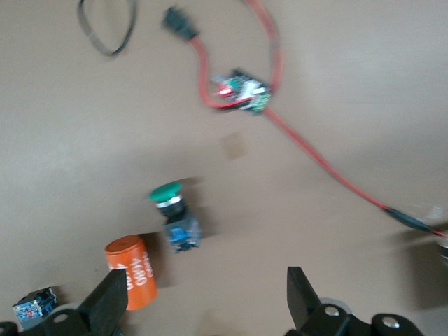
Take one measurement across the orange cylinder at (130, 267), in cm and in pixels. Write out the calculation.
Physical size ≈ 8.8 cm
Endpoints: (122, 237), (141, 307)
Size in the image = √((141 - 122)² + (307 - 237)²) = 73 px
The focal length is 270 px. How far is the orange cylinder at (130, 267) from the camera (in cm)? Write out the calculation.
Distance = focal length · physical size / size in the image = 270 · 8.8 / 73 = 32.5 cm
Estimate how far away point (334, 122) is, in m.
0.312
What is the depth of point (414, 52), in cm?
29.2
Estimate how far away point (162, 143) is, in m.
0.328
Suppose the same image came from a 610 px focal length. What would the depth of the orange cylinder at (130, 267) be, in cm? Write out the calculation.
Distance = focal length · physical size / size in the image = 610 · 8.8 / 73 = 73.5 cm
